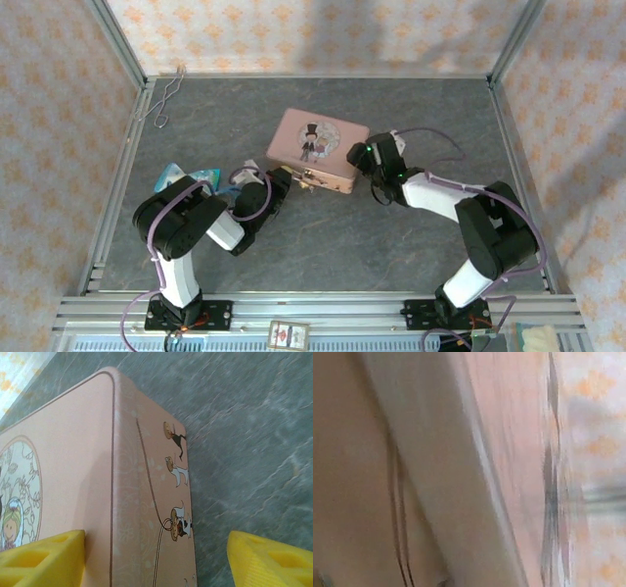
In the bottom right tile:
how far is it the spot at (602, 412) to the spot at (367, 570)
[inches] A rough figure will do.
25 inches
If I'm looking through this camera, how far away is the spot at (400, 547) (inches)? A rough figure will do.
4 inches
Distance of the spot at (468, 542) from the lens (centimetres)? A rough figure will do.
10 centimetres
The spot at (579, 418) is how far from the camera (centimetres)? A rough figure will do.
70 centimetres
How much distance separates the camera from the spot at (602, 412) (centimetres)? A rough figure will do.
68 centimetres
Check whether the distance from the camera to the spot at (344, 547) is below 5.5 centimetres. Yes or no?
No
